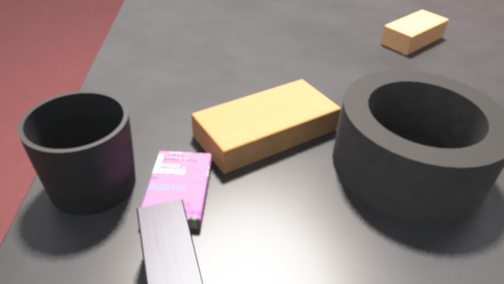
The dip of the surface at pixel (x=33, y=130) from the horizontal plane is 88 deg.
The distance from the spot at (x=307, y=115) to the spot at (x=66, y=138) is 6.7 in.
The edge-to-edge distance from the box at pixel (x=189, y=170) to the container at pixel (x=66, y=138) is 0.4 in.
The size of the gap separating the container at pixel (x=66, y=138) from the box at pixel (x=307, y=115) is 2.0 in.
